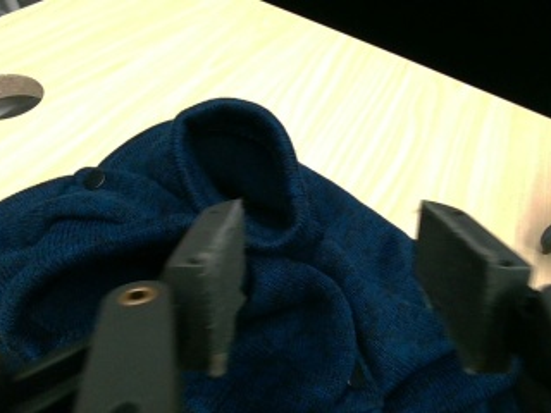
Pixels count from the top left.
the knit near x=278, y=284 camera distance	16.0 cm.
